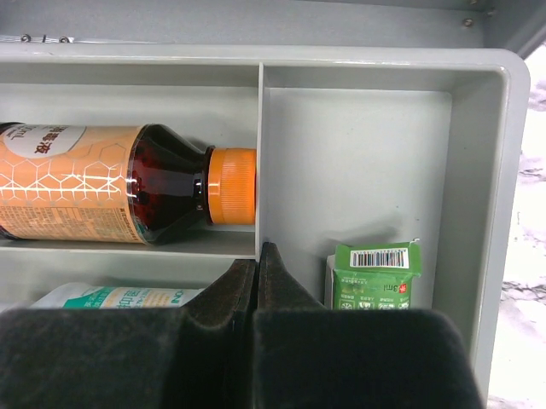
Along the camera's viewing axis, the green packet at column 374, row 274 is 0.134m out.
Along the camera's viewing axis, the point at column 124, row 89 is 0.141m out.
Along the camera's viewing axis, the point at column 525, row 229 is 0.263m out.
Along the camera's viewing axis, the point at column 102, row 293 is 0.134m out.
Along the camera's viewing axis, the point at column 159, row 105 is 0.143m out.
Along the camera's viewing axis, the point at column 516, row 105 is 0.110m out.
